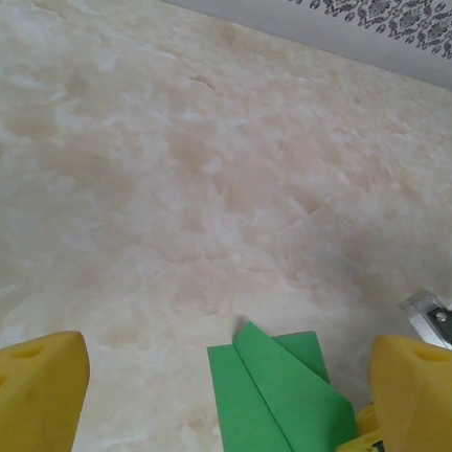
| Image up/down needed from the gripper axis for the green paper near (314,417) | down |
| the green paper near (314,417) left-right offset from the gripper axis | right: 61 mm |
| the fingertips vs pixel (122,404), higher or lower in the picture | higher |
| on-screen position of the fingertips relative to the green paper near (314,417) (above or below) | above |
